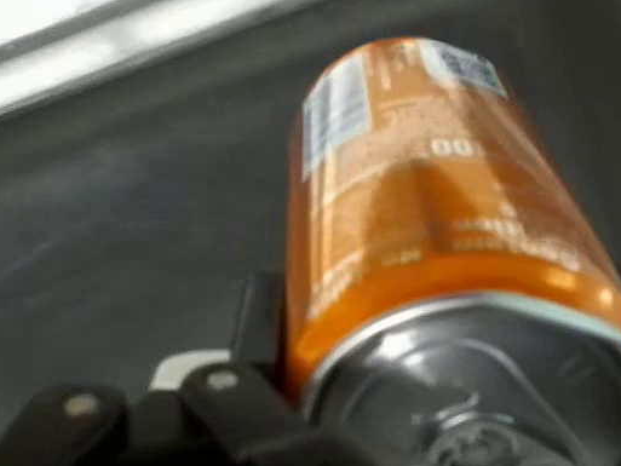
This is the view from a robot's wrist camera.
[request] Work out how far the orange cylindrical can at (447, 194) is from the camera's viewpoint. [millimeters]
[reply] Approximately 143 millimetres.
[request] Find the depth of the surface at (557, 277). [millimeters]
[reply] Approximately 128 millimetres.
[request] What's the distance to the surface at (418, 190) from the camera position in millimeters?
[reply] Approximately 145 millimetres.
[request] is the surface at (148, 80) behind the surface at (561, 383) depth-wise
True or false?
[reply] True.
